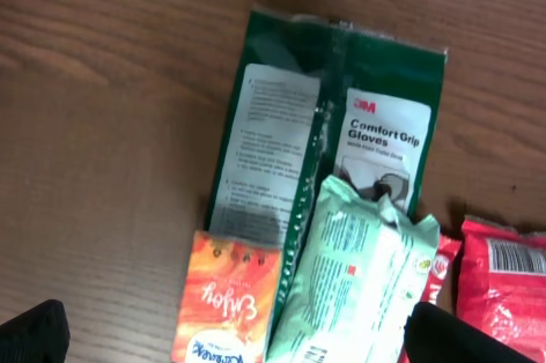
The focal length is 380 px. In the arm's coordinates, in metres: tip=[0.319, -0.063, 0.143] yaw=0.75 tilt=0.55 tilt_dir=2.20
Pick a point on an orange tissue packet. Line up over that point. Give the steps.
Orange tissue packet: at (233, 278)
Going straight down, the gripper lands at: (217, 271)
Error right in the image ≈ 0.009 m
Error up in the image ≈ -0.003 m
Image right, in the arm's axes = (cos(yaw), sin(yaw)) = (cos(0.75), sin(0.75)) = (0.732, 0.682)
Image up, in the arm's axes = (-sin(yaw), cos(yaw)) = (-0.682, 0.732)
Move = error right × image right + error up × image up = 0.009 × (0.732, 0.682) + (-0.003) × (-0.682, 0.732) = (0.009, 0.004) m
Target = tip + move = (0.319, -0.063) + (0.009, 0.004) = (0.328, -0.059) m
Length of the move = √(0.009² + 0.004²) = 0.010 m
Lined up before moving (within 0.02 m)? 0.010 < 0.02, so yes
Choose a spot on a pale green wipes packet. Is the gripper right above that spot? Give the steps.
Pale green wipes packet: at (368, 252)
Going straight down, the gripper lands at: (217, 271)
Error right in the image ≈ 0.085 m
Error up in the image ≈ 0.010 m
Image right, in the arm's axes = (cos(yaw), sin(yaw)) = (cos(0.75), sin(0.75)) = (0.732, 0.682)
Image up, in the arm's axes = (-sin(yaw), cos(yaw)) = (-0.682, 0.732)
Move = error right × image right + error up × image up = 0.085 × (0.732, 0.682) + 0.010 × (-0.682, 0.732) = (0.055, 0.065) m
Target = tip + move = (0.319, -0.063) + (0.055, 0.065) = (0.374, 0.002) m
Length of the move = √(0.055² + 0.065²) = 0.085 m
Lined up (within 0.02 m)? 0.085 ≥ 0.02, so no
